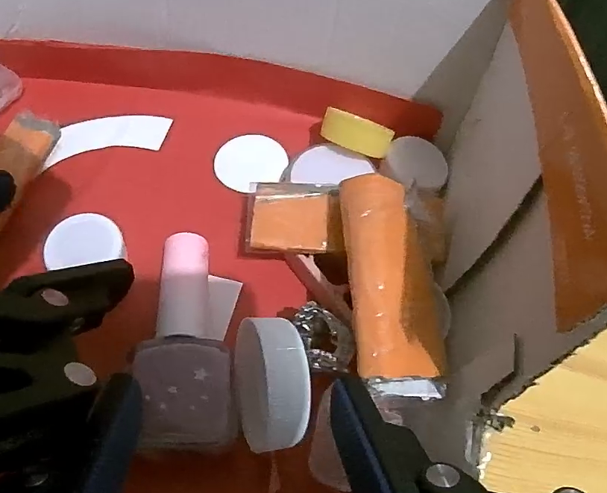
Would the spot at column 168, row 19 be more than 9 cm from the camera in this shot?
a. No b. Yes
b.
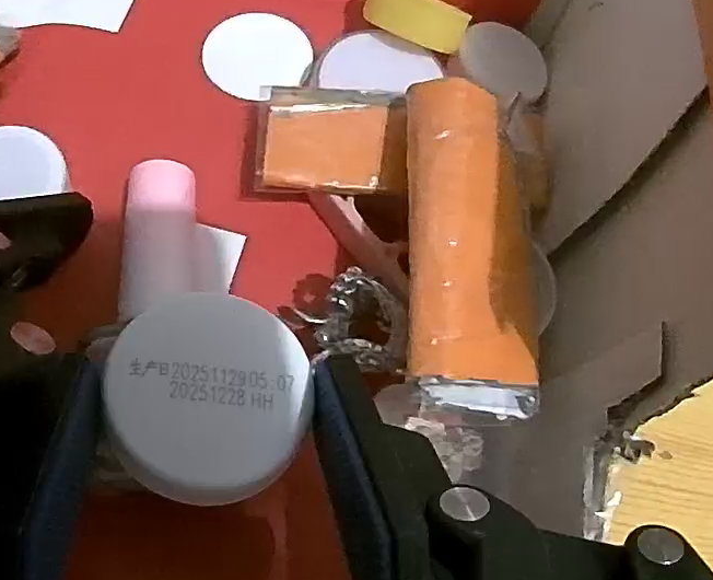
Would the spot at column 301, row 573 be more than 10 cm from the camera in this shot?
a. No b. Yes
b.
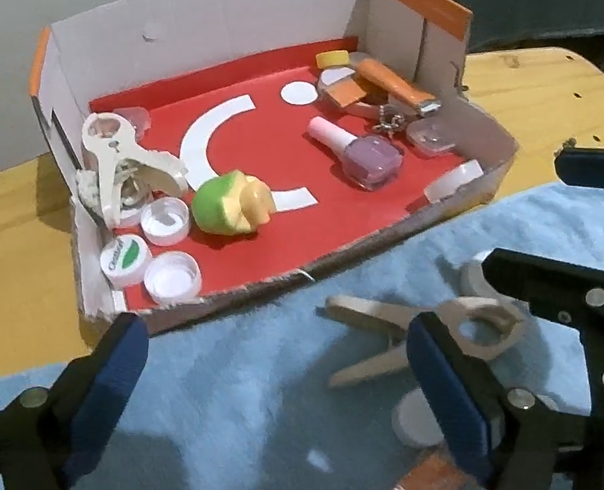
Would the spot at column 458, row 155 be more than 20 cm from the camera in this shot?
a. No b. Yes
b.
